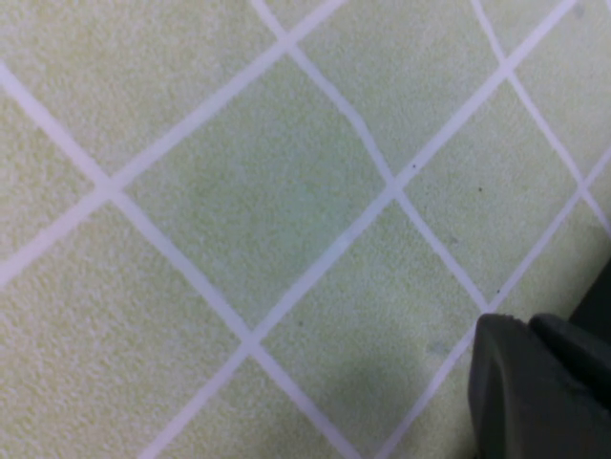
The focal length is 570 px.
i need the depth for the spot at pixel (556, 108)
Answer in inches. Around 6.0 in.
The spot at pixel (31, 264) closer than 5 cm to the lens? nope
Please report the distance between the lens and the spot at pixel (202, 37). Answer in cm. That's 11.0 cm.
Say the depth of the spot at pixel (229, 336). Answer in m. Estimated at 0.109 m.
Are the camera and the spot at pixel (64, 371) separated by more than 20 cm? nope
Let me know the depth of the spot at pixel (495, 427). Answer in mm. I'd say 98 mm.
